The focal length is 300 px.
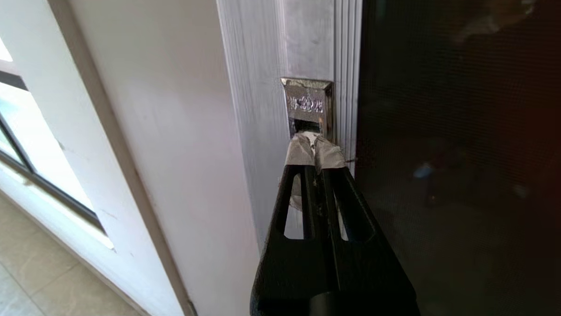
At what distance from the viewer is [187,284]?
1.056 m

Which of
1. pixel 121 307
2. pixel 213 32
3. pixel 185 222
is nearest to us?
pixel 213 32

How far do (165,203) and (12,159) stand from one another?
192.4cm

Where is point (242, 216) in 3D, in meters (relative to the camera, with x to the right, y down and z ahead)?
(-0.076, 0.119, 0.611)

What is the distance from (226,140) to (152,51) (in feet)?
0.635

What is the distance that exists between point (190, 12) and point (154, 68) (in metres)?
0.151

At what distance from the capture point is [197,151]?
0.583 m

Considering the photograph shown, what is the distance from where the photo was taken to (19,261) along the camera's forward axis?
2.062 m

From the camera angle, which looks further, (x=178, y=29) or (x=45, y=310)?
(x=45, y=310)

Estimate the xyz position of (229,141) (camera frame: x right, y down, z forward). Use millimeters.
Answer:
(-87, -26, 517)

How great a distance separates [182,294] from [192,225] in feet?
1.633

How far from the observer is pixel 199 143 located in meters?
0.566

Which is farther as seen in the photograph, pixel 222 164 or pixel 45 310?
pixel 45 310

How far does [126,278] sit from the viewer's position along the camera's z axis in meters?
1.379

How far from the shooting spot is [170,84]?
52.6cm

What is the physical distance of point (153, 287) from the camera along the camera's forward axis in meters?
1.193

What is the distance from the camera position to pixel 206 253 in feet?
2.653
